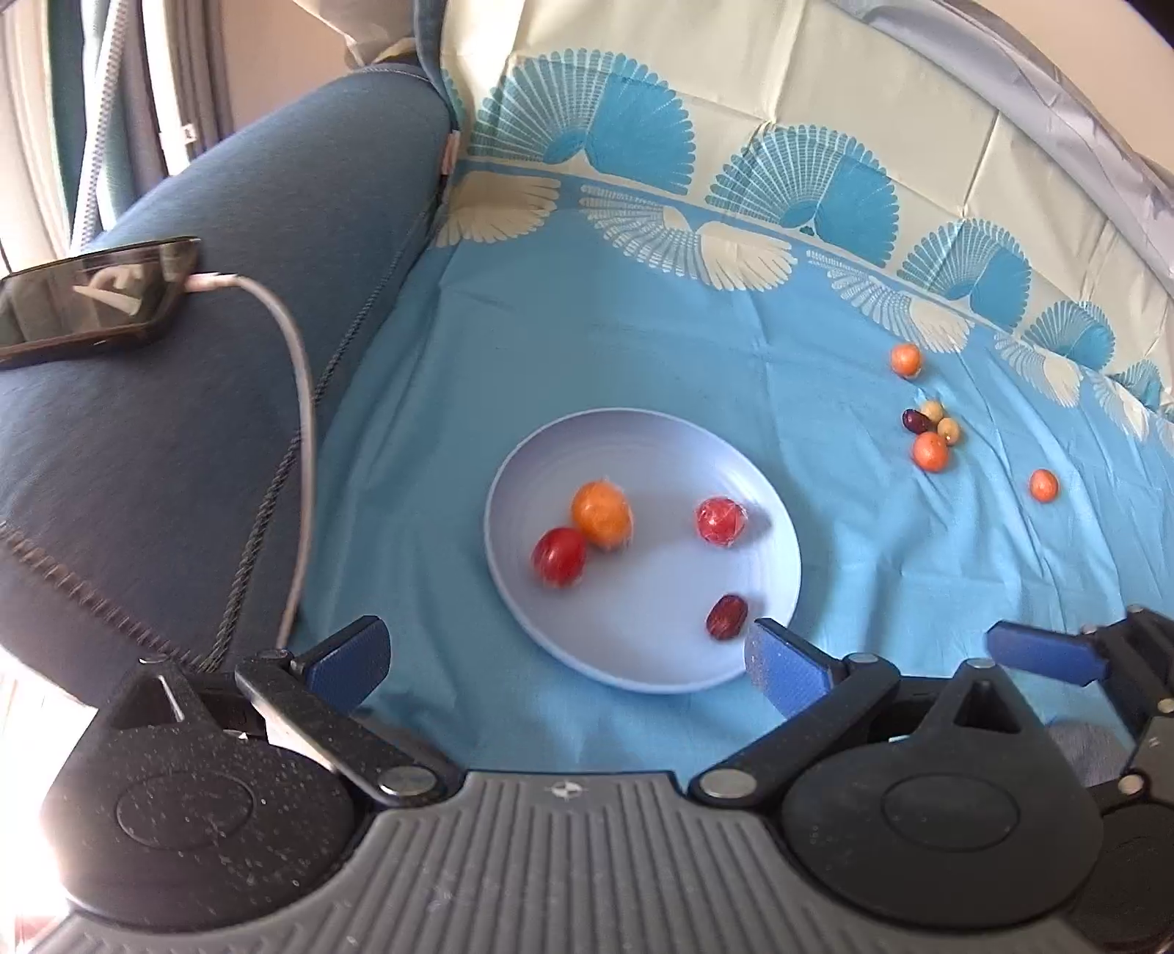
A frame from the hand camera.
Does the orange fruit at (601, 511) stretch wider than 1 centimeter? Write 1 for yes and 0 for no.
1
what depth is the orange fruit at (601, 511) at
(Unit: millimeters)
~317 millimeters
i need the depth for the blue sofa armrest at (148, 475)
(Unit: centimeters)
~17.8 centimeters
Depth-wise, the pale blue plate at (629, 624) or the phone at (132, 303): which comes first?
the phone
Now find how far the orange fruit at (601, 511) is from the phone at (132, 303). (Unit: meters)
~0.276 meters
